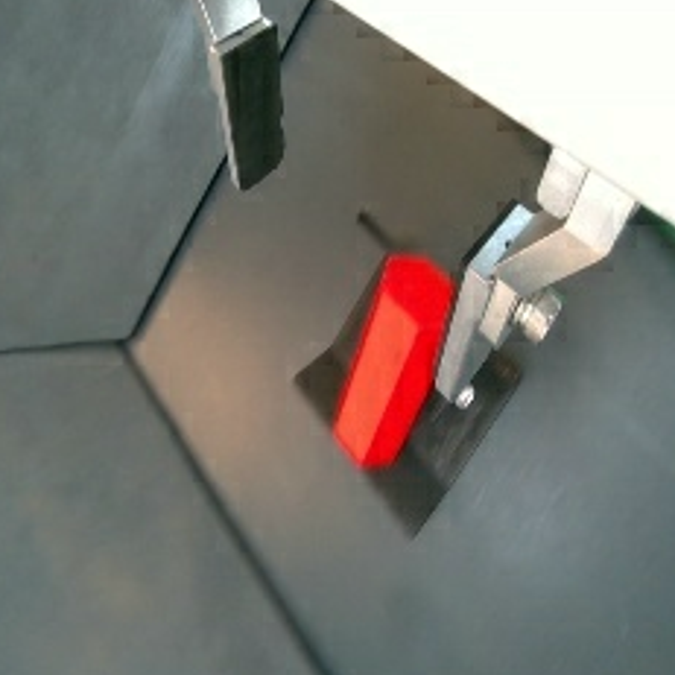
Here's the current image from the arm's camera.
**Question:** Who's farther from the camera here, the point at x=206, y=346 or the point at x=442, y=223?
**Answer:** the point at x=206, y=346

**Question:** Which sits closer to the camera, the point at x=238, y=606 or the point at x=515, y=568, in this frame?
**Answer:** the point at x=515, y=568

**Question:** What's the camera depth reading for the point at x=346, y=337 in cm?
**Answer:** 35.8 cm

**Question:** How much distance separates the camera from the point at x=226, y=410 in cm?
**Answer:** 40.3 cm

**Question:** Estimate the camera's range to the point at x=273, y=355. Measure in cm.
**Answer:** 38.9 cm

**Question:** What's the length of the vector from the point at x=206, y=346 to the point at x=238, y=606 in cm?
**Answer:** 17.1 cm

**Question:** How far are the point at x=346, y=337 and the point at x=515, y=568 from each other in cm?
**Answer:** 17.0 cm

